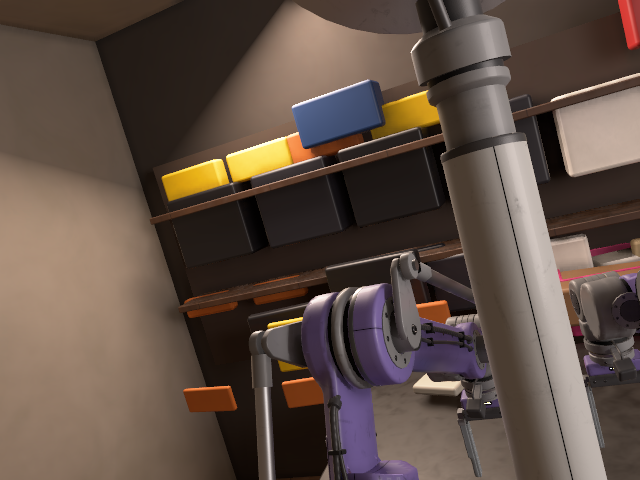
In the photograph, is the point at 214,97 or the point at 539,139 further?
the point at 214,97

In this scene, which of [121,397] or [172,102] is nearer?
[121,397]

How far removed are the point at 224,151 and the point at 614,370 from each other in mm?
1984

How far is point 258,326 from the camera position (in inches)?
88.40

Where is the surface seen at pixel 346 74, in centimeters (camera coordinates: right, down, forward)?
(11.3, -70.4, 233.1)

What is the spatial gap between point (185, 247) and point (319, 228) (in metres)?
0.65

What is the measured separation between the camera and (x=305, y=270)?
2473 mm

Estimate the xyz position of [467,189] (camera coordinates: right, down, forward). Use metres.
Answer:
(0.088, -0.030, 0.327)

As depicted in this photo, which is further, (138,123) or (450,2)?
(138,123)

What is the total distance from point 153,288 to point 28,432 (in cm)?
90.9

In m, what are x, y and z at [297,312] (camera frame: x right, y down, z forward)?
(-0.090, 0.290, 2.194)

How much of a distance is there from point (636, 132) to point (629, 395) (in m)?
0.88

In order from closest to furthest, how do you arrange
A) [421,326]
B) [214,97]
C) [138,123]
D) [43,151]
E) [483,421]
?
[421,326] → [483,421] → [43,151] → [214,97] → [138,123]

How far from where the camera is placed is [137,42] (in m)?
2.63

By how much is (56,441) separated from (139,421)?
43.9cm

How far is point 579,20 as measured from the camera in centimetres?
200.9

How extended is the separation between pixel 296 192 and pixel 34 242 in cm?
104.0

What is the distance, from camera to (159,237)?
2.82 metres

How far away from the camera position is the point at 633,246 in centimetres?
186.9

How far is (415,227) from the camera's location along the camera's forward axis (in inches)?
89.25

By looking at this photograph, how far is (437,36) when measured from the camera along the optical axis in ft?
1.05

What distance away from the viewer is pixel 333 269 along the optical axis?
7.040 feet

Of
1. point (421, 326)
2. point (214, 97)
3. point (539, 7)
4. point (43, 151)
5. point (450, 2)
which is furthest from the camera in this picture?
point (214, 97)
